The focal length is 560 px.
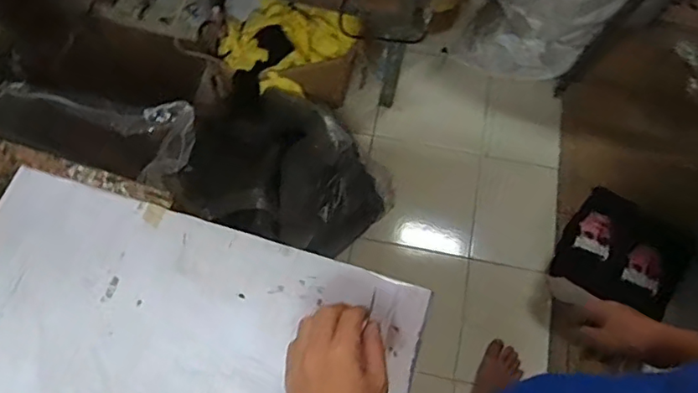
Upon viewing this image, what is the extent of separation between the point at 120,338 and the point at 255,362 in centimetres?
13.4

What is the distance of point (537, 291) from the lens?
1415 mm

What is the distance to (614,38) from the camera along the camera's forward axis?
1.57 meters

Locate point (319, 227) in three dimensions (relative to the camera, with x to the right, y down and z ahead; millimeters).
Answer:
(-69, 73, 1322)

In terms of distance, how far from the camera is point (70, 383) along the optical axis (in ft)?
1.72

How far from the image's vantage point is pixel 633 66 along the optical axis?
5.217 ft

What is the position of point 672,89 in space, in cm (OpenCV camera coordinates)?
(89.8, -29.8, 156.8)

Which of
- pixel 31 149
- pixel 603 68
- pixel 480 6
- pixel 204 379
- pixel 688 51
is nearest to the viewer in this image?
pixel 204 379

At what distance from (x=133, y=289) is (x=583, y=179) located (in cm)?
128.7

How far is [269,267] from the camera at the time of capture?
1.874 ft

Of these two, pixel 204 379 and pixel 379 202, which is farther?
pixel 379 202

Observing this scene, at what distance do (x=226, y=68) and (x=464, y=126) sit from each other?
2.181 feet

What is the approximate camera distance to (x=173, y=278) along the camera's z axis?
1.843 ft

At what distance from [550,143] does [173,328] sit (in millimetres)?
1280

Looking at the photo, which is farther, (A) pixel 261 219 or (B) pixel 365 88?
(B) pixel 365 88

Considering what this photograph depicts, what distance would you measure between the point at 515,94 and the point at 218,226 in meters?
1.21

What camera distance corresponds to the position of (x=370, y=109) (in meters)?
1.57

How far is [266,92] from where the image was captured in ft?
4.52

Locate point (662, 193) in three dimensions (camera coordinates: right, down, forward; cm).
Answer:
(82.2, -0.9, 147.8)

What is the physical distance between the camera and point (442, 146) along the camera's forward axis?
1569 mm

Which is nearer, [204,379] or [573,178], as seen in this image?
[204,379]

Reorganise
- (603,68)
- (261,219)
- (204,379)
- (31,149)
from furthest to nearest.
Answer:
(603,68)
(261,219)
(31,149)
(204,379)

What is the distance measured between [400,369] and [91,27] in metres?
1.46
